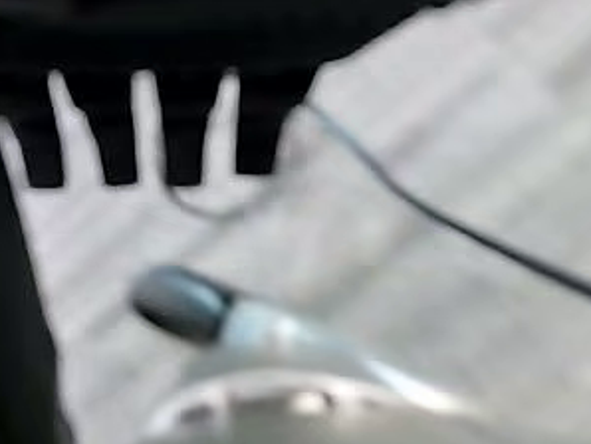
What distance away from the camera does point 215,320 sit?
603 mm

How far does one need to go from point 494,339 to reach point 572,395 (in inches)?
2.93

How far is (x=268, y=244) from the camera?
0.621 metres

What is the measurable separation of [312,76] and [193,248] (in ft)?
1.758

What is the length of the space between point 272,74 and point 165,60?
0.035 meters

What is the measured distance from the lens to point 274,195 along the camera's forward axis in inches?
24.73

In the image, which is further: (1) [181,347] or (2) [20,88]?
(1) [181,347]

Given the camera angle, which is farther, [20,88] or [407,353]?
[407,353]

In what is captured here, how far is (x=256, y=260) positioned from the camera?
2.032 ft

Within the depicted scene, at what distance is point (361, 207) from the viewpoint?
0.625 metres

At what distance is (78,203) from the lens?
644 mm

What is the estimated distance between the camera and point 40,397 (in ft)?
0.239

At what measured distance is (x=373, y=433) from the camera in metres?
0.122

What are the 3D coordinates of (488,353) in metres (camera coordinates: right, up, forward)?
(0.173, -0.120, 0.602)

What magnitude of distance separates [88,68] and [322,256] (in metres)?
0.560

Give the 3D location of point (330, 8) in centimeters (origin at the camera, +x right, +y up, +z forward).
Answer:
(0.4, 2.3, 6.5)

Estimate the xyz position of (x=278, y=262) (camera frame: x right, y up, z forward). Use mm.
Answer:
(-18, -40, 619)

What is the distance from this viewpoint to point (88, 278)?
63.1cm
